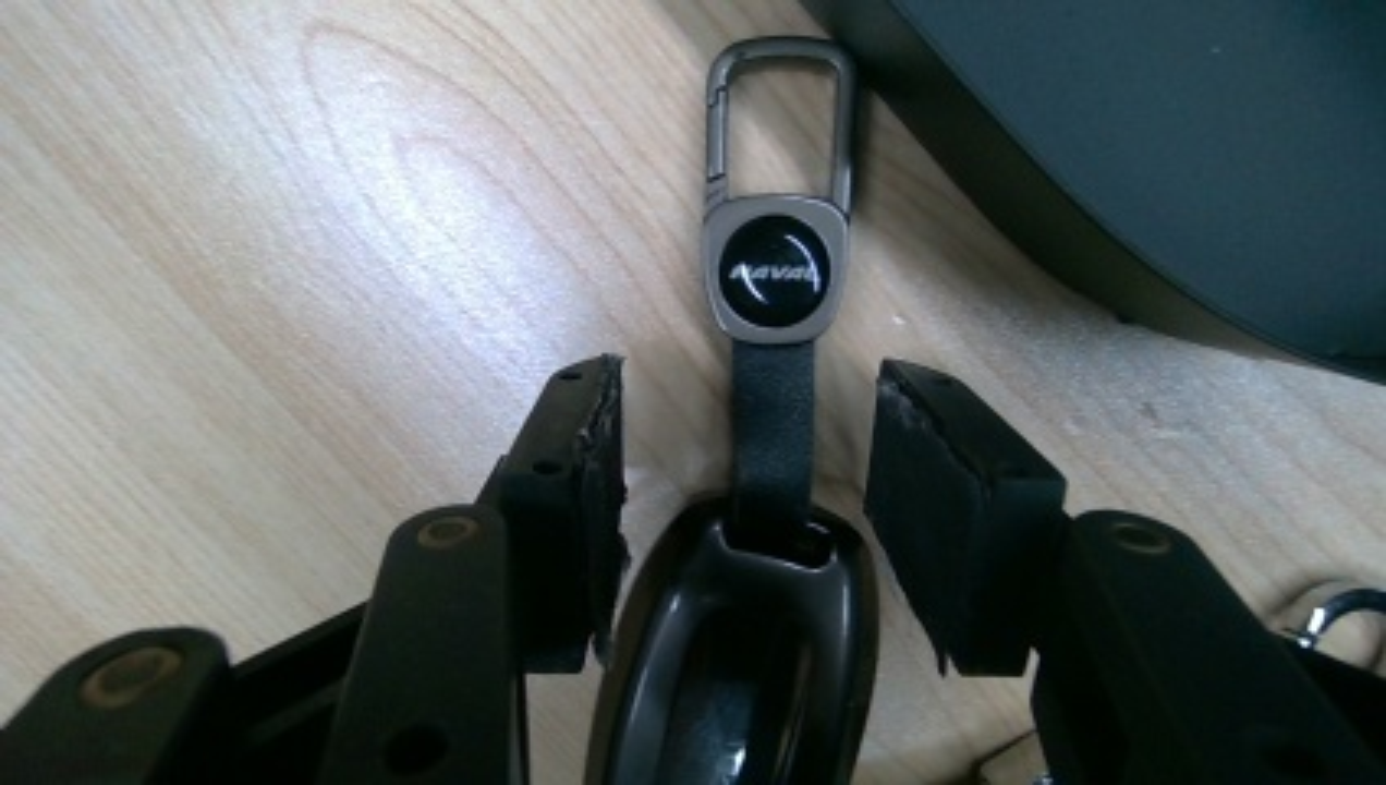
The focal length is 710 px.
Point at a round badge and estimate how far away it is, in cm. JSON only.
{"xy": [773, 273], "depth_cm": 8.6}
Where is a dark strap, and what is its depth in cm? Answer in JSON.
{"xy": [773, 367], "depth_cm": 8.8}
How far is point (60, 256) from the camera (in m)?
0.12
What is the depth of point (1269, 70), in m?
0.10
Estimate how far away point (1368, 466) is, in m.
0.11
